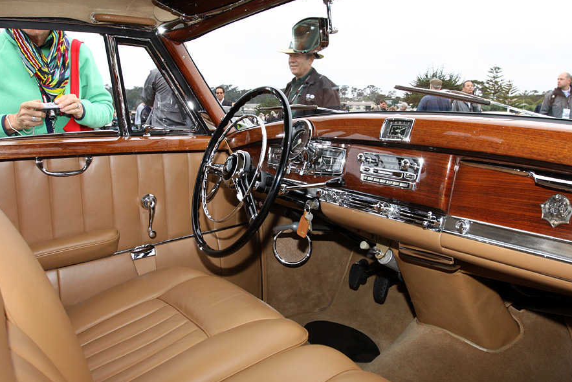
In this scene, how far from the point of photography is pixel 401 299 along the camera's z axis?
2.11 meters

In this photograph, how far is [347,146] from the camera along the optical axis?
1512mm

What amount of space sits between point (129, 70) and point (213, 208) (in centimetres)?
78

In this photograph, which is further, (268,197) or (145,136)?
(145,136)

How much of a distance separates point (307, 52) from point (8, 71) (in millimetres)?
1264

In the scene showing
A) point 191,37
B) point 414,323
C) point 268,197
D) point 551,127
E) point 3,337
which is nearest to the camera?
point 3,337

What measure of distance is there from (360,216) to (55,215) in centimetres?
121

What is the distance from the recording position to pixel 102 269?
1.79 metres

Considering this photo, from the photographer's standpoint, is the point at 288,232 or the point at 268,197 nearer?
the point at 268,197

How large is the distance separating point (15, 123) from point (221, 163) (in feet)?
2.95

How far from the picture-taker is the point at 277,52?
2.05 m

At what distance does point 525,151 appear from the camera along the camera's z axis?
3.40 feet

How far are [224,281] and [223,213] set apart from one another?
2.41ft

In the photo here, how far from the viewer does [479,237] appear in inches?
45.9

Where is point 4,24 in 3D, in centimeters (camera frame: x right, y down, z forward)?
(-113, -66, 172)

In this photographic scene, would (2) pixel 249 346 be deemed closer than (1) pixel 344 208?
Yes

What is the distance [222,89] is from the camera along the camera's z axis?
7.49 feet

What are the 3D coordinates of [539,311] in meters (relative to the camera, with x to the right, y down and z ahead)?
(1.00, 0.48, 1.69)

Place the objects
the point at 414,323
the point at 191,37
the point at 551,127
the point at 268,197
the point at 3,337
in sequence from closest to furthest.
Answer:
the point at 3,337 < the point at 551,127 < the point at 268,197 < the point at 414,323 < the point at 191,37

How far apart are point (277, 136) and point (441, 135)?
76 cm

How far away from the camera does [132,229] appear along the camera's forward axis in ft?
6.29

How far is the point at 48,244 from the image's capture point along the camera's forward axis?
5.37 feet

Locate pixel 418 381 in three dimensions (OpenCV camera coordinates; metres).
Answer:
(0.48, 0.69, 1.55)
